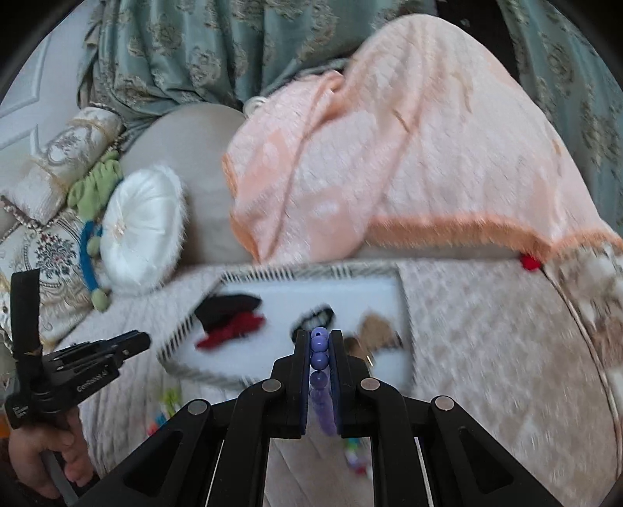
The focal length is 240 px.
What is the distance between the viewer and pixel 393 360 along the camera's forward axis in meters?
0.230

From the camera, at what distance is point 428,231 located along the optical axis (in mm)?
360

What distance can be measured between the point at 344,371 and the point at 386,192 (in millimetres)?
344

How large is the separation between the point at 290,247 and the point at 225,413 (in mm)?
409

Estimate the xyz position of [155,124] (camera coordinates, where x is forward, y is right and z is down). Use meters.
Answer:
(0.512, -0.488, -0.463)

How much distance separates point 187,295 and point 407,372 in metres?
0.419

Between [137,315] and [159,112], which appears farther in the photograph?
[159,112]

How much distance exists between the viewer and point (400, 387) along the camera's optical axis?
0.632 feet

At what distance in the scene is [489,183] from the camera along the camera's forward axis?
11.66 inches

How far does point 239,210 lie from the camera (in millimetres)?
442

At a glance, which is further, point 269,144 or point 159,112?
point 159,112

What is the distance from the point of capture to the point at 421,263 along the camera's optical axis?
0.386 m

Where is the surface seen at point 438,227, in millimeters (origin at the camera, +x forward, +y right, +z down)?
(351, 205, -78)

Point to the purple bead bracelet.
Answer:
[320, 353]

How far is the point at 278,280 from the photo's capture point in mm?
387

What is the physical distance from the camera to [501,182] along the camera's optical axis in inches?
11.32

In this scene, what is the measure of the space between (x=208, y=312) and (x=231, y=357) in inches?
2.90
